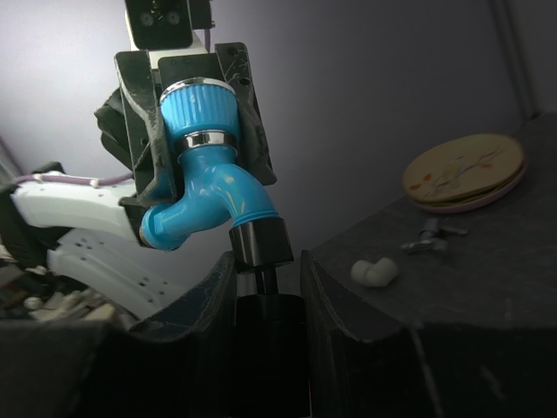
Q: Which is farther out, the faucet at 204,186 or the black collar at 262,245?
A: the faucet
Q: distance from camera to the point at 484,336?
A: about 1.3 inches
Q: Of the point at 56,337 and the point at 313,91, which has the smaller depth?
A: the point at 56,337
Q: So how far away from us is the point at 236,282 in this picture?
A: about 4.5 inches
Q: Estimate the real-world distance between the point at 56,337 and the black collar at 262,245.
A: about 3.5 inches
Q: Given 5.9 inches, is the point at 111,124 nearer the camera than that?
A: no
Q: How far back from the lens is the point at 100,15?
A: about 23.3 inches
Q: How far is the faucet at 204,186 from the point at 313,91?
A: about 24.2 inches
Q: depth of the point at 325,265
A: about 26.2 inches
